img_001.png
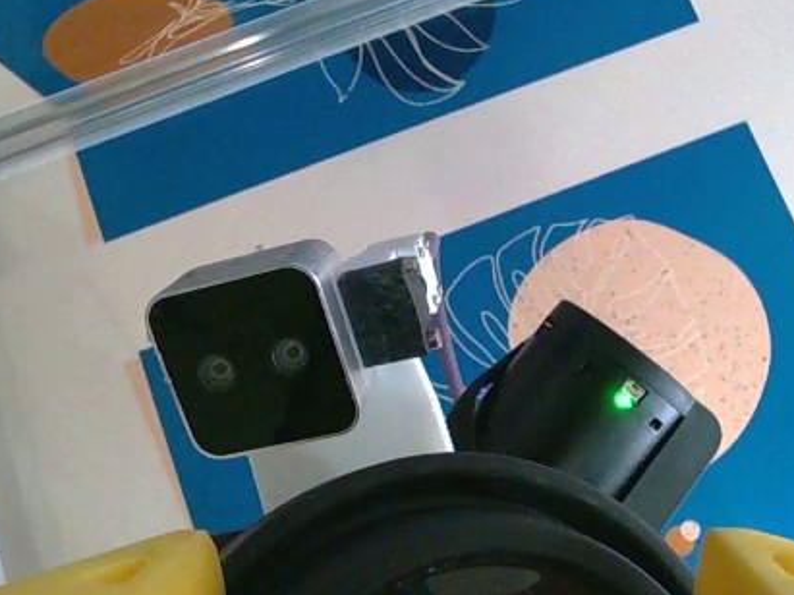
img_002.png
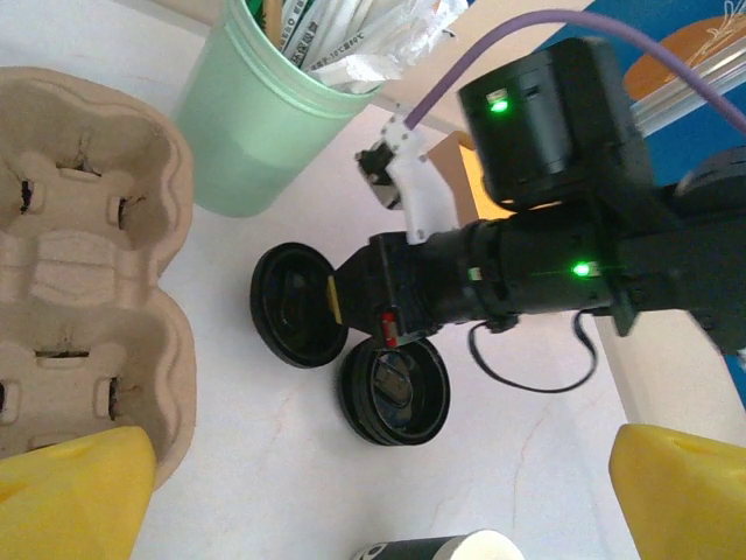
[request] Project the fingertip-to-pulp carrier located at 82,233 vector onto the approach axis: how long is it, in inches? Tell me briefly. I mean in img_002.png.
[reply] The pulp carrier located at 82,233: 5.3 inches.
